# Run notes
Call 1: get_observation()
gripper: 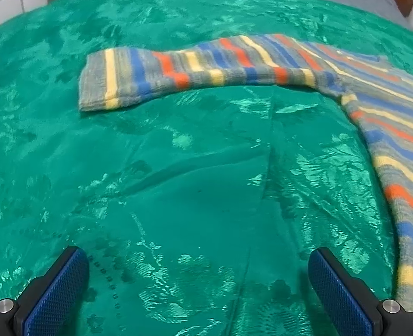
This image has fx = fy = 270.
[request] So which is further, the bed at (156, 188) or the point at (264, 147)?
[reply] the point at (264, 147)
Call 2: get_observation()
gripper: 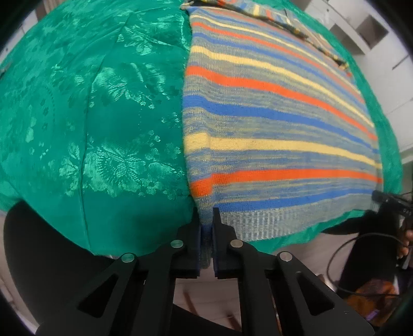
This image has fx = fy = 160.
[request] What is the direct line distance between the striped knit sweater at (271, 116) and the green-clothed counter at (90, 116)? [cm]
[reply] about 14.9 cm
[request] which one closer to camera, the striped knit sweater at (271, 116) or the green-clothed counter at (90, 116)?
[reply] the green-clothed counter
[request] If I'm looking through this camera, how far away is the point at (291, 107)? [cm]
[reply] about 13.1 cm
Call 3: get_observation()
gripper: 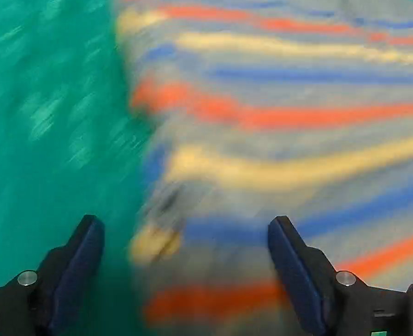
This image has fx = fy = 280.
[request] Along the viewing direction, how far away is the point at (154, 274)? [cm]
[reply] about 10.5 cm
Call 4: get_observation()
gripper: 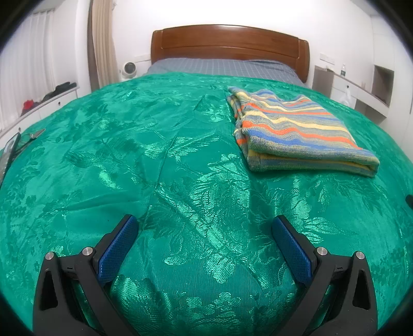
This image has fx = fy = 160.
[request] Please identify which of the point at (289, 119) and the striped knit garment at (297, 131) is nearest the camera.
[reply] the striped knit garment at (297, 131)
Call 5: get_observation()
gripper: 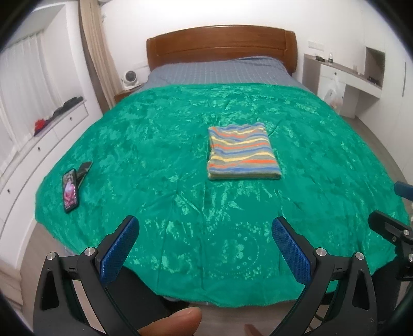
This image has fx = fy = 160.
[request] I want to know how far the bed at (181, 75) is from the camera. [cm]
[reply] about 127.7 cm
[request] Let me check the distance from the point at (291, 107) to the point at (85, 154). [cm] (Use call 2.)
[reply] about 18.6 cm
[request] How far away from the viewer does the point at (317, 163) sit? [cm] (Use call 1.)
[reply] about 15.3 cm
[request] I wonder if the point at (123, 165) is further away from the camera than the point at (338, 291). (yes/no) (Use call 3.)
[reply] yes
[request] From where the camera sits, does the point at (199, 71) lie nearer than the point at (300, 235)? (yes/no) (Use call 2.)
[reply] yes
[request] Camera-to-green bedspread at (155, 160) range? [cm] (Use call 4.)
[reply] about 12.9 cm
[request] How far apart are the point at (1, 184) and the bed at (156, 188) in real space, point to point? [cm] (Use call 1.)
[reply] about 10.1 cm
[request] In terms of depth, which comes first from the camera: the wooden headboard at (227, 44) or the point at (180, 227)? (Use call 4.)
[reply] the point at (180, 227)
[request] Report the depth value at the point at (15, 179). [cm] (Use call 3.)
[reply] about 11.3 cm
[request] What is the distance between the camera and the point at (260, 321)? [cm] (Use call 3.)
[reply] about 10.2 cm
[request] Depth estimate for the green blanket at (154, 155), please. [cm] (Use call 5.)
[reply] about 47.5 cm
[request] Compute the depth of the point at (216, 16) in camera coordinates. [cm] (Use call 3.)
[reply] about 17.6 cm
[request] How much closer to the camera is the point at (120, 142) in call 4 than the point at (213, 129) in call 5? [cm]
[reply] 33.8 cm
